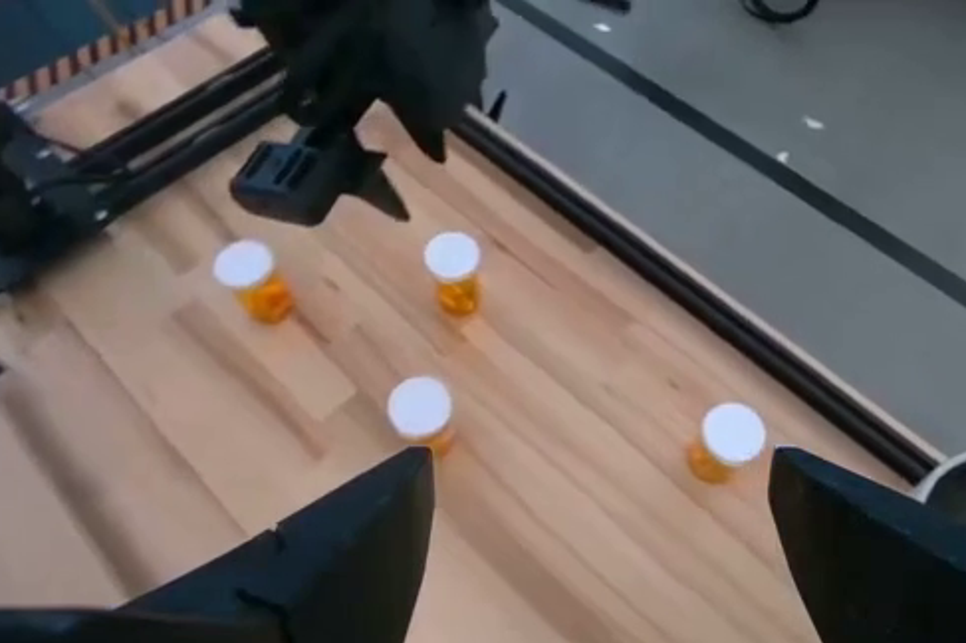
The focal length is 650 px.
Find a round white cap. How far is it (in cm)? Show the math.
Location: (455, 257)
Edges: (425, 257), (479, 257)
Apparent size = 479 - 425 = 54 px
True size: about 4.3 cm
Distance = focal length * true size / apparent size = 650 * 4.3 / 54 = 51.8 cm
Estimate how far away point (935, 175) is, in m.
1.776
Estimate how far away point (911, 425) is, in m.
1.438
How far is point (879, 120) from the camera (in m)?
1.873
